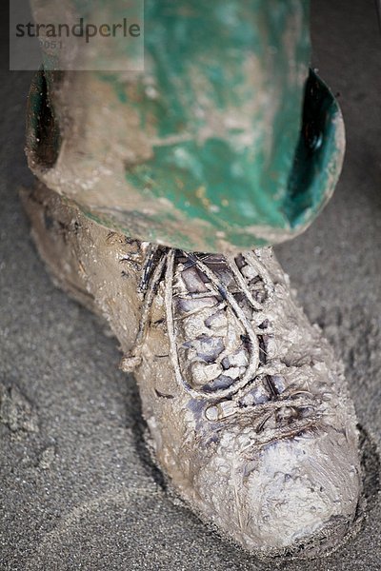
Query: Do you know how wide the muddy boot @ (221, 379) is?
Result: 10.6 cm
